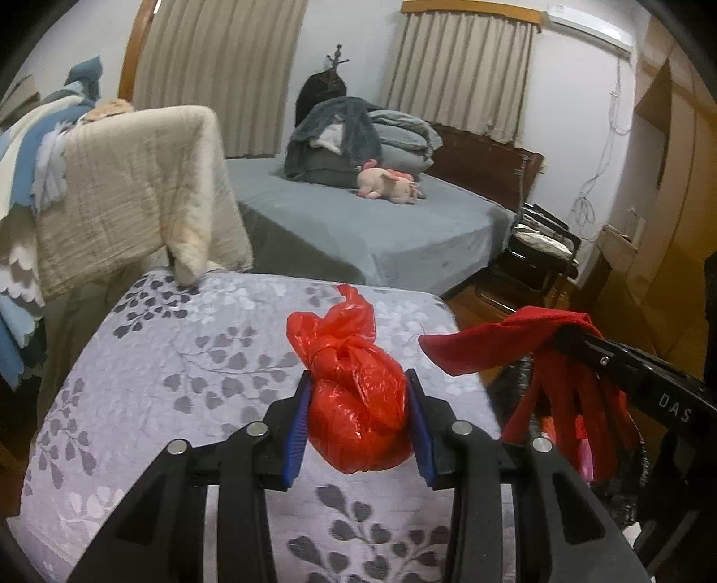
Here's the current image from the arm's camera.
Give me the range from the camera to the grey leaf-patterned quilt seen at 188,368. Use feet. Return JSON.
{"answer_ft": 0.9}

Of the two, the knotted red plastic bag seen at 354,395 and the surface at 514,159, which one is farther back? Return JSON.
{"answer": "surface at 514,159"}

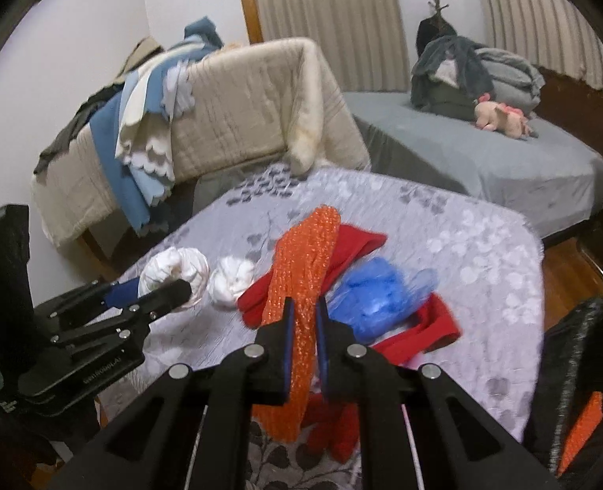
Give me the range from the camera to the crumpled blue plastic bag seen at 372,295. Use feet. Return JSON.
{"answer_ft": 0.7}

Of the two, the surface at 293,209 and the red cloth seen at 354,244, which one is farther back? Return JSON.
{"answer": "surface at 293,209"}

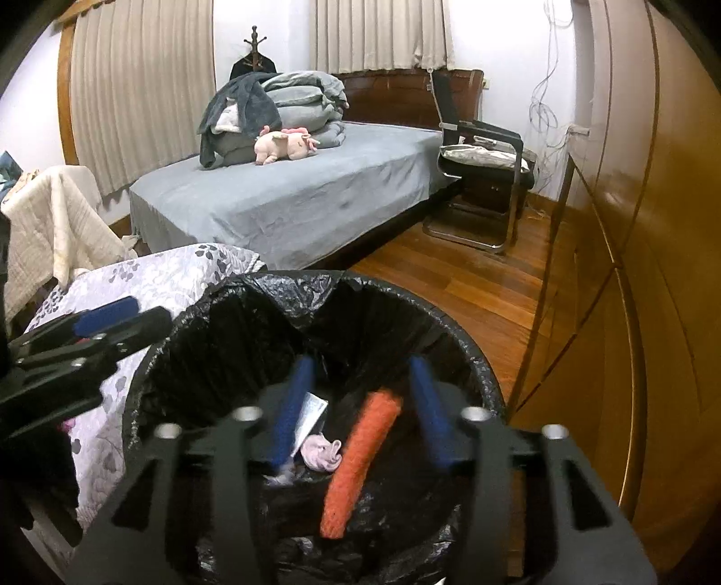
Give me the range from the camera to the black bag seen at 289,288. Use feet. Return JSON.
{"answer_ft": 1.0}

Of the two, the black chair seen at 482,171 and the surface at 574,316, which one is farther back? Return JSON.
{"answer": "black chair seen at 482,171"}

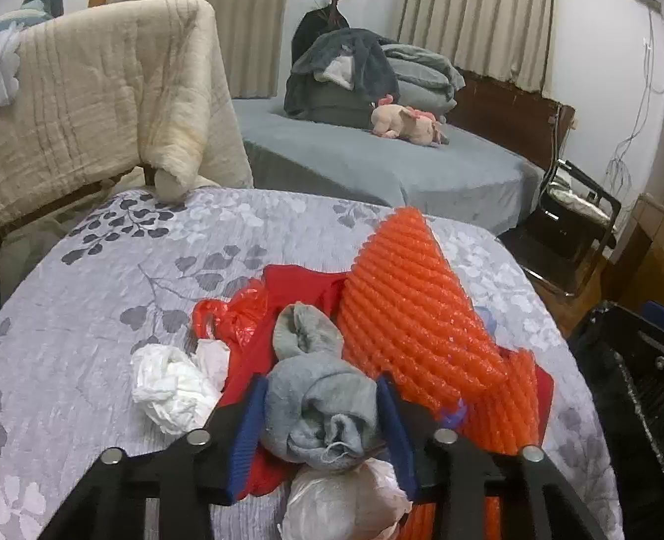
Give me the range from the camera to the chair seen at 574,225. Use feet. Return JSON.
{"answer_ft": 3.7}

Of the two, the floral bedspread seen at 74,359 and the rolled grey sock seen at 321,414, which one is farther back? Return JSON.
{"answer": "floral bedspread"}

